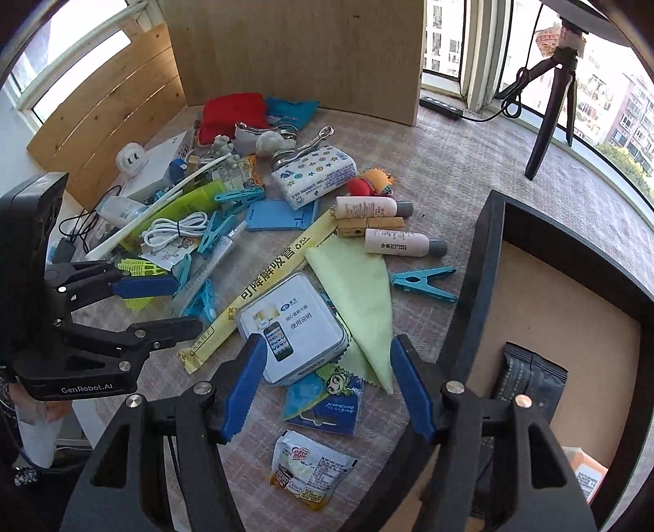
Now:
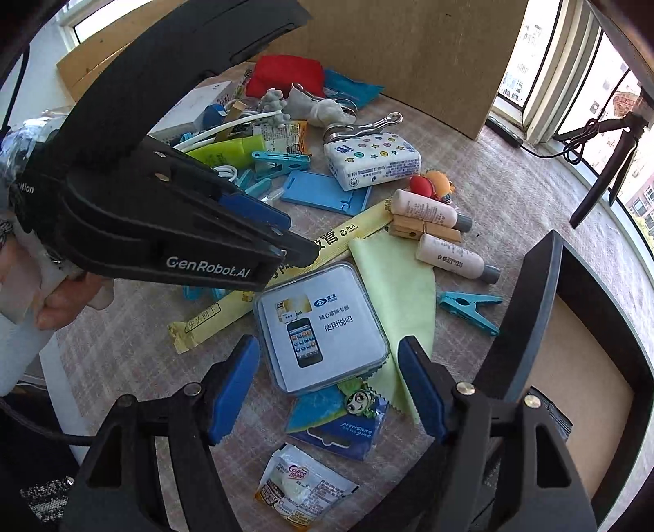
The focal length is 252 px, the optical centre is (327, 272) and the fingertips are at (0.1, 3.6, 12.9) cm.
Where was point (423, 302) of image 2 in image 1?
[377, 288]
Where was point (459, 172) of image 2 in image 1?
[399, 161]
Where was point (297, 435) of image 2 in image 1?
[293, 420]
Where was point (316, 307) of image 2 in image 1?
[282, 312]
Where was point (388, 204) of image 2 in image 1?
[332, 212]
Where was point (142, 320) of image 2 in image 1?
[157, 356]
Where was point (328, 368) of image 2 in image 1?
[299, 358]
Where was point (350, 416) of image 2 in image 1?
[332, 396]
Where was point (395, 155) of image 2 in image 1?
[330, 167]
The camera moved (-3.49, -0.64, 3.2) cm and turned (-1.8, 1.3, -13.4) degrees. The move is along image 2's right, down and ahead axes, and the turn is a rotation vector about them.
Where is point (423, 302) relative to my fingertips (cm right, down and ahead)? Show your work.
Same point in image 1: (377, 288)
Lens distortion: too large to triangulate
Depth by eye: about 16.7 cm
Right of the camera: about 6.7 cm
Down from the camera: about 2.1 cm
Offset = (right, down, depth) - fingertips = (6.7, 2.1, 16.7) - (0.1, 3.6, 12.9) = (6.6, -1.5, 3.8) cm
If I closed now, would that point be between the fingertips? no
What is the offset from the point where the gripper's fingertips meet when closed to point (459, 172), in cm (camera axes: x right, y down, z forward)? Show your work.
Same point in image 1: (399, 161)
Lens distortion: too large to triangulate
Depth by eye: about 22.0 cm
Right of the camera: about 13.6 cm
Down from the camera: about -10.4 cm
Offset = (right, down, depth) - fingertips = (13.6, -10.4, 22.0) - (0.1, 3.6, 12.9) = (13.5, -14.0, 9.1) cm
If I closed now, would that point be between the fingertips? no
